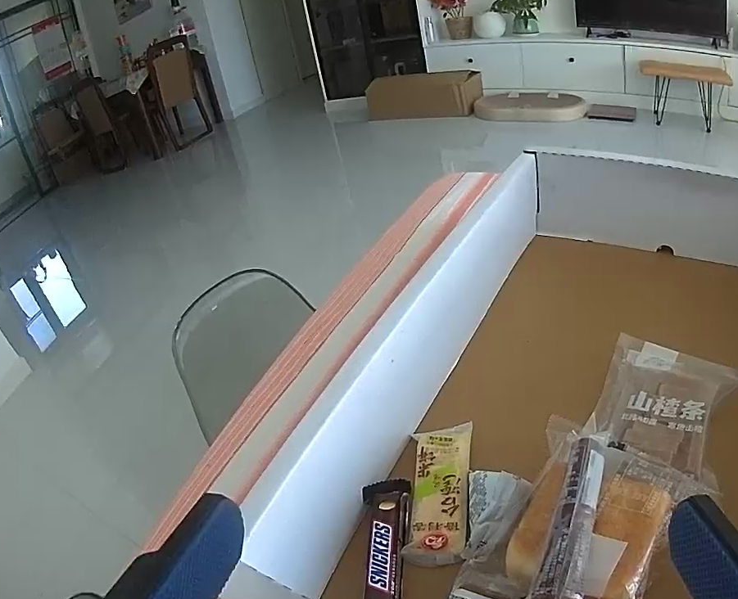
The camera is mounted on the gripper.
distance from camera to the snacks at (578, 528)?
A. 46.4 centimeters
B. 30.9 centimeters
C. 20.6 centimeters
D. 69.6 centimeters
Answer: C. 20.6 centimeters
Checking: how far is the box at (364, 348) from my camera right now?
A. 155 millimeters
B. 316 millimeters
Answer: B. 316 millimeters
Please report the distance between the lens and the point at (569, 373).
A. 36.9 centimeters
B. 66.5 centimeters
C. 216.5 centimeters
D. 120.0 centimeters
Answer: A. 36.9 centimeters
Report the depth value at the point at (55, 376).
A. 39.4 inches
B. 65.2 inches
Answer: B. 65.2 inches
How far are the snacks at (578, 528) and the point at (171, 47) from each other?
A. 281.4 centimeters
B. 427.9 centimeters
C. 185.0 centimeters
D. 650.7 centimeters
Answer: B. 427.9 centimeters
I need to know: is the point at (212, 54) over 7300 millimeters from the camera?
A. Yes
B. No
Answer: B. No
